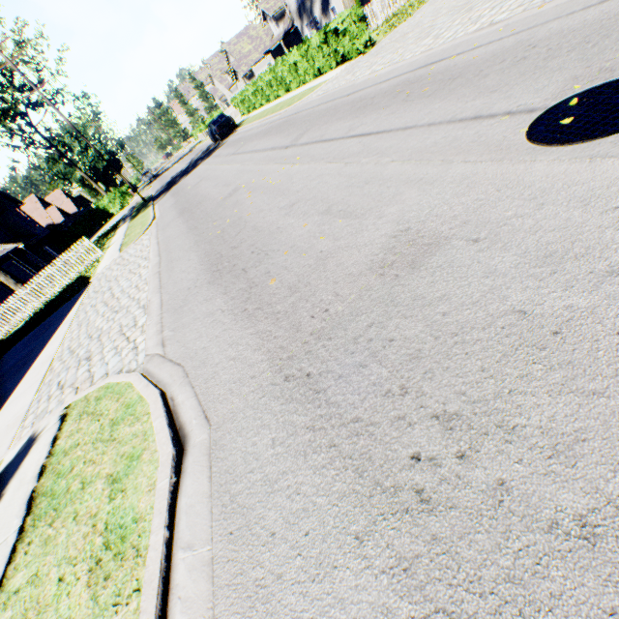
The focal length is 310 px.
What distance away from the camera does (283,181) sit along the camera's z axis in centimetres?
736

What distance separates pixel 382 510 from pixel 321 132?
912 centimetres

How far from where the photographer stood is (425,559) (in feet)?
4.85

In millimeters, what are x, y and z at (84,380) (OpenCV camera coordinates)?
(-4010, 1268, 5520)

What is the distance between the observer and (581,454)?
1430 mm

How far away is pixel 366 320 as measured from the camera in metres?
2.78

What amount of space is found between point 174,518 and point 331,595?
146cm

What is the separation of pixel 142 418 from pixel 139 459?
588 millimetres

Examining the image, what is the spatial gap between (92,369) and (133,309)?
1632 millimetres

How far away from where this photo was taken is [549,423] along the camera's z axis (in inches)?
61.8

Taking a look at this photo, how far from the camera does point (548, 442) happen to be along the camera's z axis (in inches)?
59.9

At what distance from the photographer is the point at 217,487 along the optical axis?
2420mm

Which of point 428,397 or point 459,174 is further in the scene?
point 459,174

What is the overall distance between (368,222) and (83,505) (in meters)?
4.33

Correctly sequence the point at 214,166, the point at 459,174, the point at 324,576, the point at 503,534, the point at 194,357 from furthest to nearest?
the point at 214,166, the point at 194,357, the point at 459,174, the point at 324,576, the point at 503,534

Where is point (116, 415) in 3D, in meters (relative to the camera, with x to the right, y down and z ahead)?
(-2.44, 1.34, 3.92)

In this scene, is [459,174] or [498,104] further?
[498,104]

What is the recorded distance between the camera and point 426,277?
2.74 m

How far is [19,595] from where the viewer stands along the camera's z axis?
106 inches

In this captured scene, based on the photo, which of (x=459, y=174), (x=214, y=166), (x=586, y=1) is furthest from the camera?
(x=214, y=166)

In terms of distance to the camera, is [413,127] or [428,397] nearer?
[428,397]

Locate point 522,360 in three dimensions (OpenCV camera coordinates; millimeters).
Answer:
(1266, 302, 1838)

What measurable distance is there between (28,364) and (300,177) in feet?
31.7
